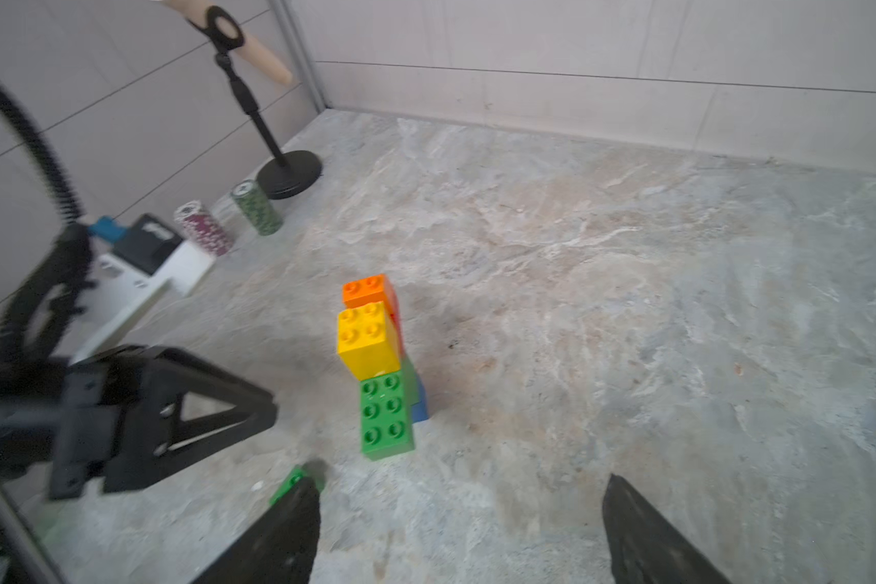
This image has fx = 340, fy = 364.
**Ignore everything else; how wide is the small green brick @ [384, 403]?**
34 millimeters

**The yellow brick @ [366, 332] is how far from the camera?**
227 millimeters

